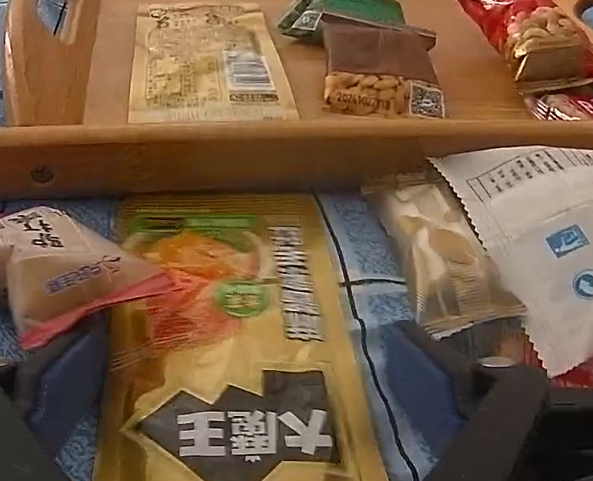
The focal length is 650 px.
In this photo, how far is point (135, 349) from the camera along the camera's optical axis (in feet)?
0.514

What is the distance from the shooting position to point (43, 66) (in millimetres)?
226

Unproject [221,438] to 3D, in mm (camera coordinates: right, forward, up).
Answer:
(-17, 143, -46)

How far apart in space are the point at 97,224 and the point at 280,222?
0.058 metres

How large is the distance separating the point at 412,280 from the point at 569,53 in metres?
0.170

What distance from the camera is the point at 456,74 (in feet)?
0.985

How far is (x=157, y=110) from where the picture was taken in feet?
0.780

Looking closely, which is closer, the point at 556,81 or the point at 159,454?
the point at 159,454

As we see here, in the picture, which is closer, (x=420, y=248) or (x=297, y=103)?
(x=420, y=248)

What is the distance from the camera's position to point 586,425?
91mm

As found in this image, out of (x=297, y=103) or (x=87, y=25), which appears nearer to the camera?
(x=297, y=103)

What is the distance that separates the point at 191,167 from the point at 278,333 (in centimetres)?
6.6

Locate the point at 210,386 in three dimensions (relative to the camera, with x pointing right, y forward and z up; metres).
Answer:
(-0.020, 0.153, -0.035)

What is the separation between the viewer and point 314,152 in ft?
0.695

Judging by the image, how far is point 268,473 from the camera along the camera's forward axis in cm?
13.7

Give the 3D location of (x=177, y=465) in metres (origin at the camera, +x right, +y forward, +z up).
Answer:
(-0.026, 0.136, -0.050)

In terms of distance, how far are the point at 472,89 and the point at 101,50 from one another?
0.174m

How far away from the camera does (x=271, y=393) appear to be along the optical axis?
0.154 m

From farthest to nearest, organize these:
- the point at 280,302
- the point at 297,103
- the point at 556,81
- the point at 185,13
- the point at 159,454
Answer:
the point at 185,13 → the point at 556,81 → the point at 297,103 → the point at 280,302 → the point at 159,454

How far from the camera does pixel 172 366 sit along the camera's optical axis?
15.5 cm

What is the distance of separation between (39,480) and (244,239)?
133 mm

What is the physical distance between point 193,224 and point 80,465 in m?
0.088

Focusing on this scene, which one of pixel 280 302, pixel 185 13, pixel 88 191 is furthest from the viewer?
pixel 185 13
